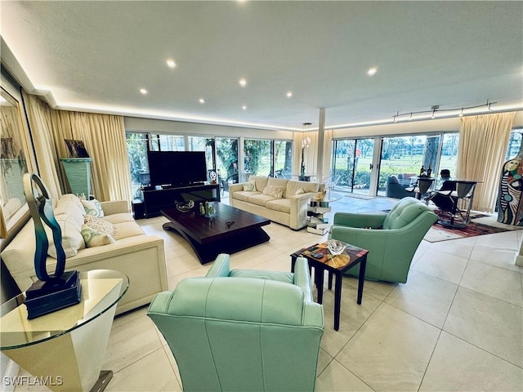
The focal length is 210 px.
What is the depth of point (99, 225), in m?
2.33
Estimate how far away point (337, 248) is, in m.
1.83
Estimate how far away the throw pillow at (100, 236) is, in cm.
180.2
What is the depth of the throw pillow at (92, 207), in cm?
290.4
